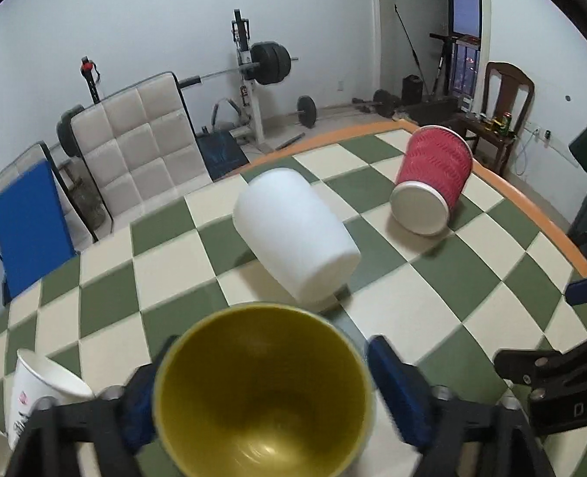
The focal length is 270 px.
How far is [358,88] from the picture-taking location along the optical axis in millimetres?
2448

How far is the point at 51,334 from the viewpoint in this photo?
0.19 m

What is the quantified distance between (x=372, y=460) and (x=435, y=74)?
409.1 cm

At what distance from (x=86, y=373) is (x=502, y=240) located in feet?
1.54

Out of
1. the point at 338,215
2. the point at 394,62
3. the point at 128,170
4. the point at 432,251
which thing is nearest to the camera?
the point at 432,251

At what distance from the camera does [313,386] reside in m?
0.11

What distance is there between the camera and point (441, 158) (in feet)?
0.76

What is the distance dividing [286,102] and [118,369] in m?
2.40

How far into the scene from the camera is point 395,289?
0.712ft

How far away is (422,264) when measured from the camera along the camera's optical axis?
9.18 inches

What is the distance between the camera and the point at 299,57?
1.94 meters

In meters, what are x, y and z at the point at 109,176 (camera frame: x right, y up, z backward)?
(-0.627, 0.234, -0.746)

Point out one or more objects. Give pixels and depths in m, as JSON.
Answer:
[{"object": "white cup", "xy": [296, 240], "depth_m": 0.181}]

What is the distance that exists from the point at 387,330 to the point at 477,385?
94mm

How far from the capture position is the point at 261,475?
0.253 feet

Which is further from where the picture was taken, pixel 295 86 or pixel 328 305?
pixel 295 86

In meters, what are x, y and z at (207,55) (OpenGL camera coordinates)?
(-0.580, 1.331, -1.512)

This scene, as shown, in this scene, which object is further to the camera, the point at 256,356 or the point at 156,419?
the point at 256,356
